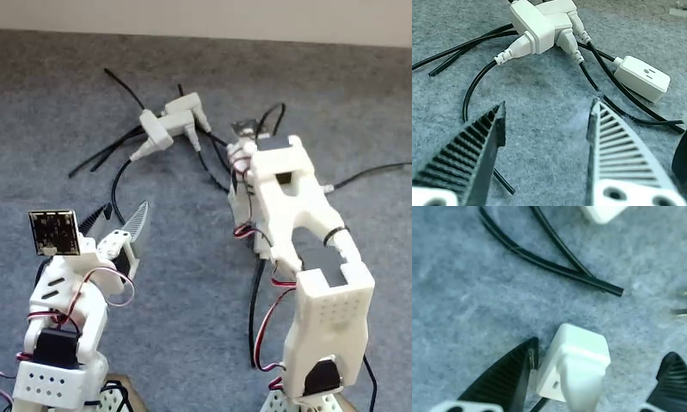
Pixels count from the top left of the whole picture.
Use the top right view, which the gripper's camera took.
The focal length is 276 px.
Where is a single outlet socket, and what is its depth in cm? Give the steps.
Location: (641, 77)
Opposite edges: (631, 90), (647, 64)
Span in pixels = sqrt((647 - 631)**2 + (90 - 64)**2) = 31 px
Real span ~ 3.1 cm
Distance from the camera = focal length * real span / span in pixels = 276 * 3.1 / 31 = 27.6 cm
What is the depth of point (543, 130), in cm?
22.3
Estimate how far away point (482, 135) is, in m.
0.110
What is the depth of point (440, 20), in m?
0.288
